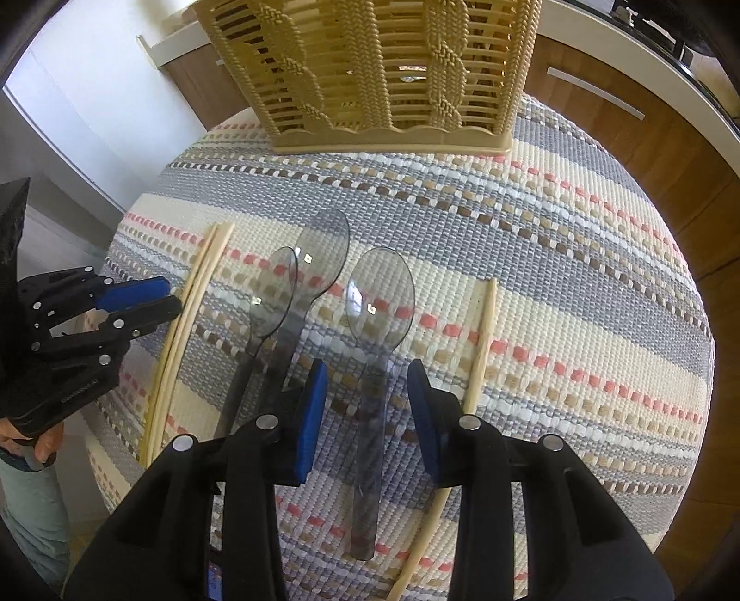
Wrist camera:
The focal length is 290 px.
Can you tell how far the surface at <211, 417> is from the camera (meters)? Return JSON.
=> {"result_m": 0.144}
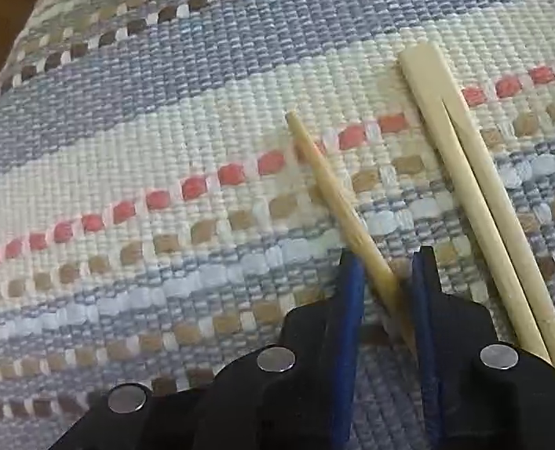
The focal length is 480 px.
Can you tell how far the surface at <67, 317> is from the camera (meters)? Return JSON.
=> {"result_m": 0.149}
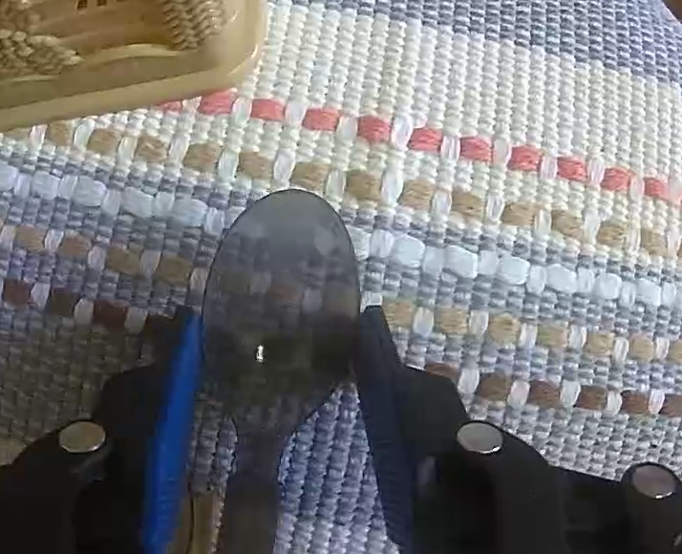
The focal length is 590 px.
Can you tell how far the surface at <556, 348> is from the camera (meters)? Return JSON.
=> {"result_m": 0.135}
